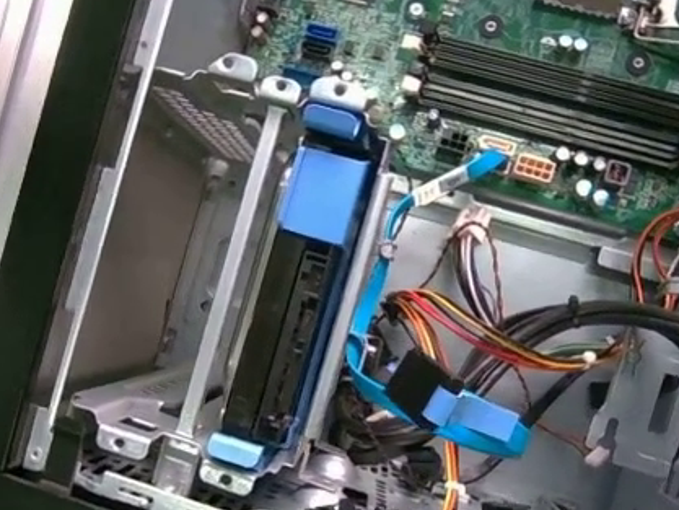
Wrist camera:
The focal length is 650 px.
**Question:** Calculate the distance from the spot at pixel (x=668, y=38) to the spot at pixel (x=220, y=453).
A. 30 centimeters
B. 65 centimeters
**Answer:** A

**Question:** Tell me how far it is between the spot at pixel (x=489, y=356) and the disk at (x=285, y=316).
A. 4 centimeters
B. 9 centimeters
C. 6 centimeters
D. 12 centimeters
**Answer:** D

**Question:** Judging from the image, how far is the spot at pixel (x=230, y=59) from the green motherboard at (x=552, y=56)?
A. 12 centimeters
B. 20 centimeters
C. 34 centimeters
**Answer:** B

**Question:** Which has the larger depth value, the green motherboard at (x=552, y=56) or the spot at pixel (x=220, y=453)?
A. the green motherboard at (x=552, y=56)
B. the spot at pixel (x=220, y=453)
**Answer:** A

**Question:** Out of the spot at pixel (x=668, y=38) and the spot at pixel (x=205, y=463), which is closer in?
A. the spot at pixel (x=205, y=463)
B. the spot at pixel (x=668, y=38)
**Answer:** A

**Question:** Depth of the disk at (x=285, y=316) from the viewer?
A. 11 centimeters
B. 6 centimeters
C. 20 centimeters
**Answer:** C

